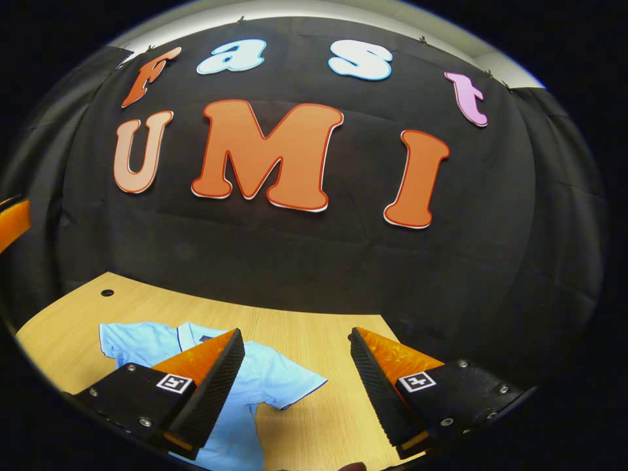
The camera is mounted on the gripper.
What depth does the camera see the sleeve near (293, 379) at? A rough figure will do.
31 centimeters.
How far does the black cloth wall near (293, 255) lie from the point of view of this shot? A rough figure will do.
54 centimeters.
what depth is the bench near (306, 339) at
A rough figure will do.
47 centimeters.
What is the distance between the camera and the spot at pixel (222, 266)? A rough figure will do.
55 centimeters.
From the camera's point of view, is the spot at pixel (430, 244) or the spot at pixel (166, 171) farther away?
The spot at pixel (430, 244).
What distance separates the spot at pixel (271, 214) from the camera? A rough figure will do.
50 centimeters.
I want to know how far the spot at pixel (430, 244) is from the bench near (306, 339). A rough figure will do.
46 centimeters.
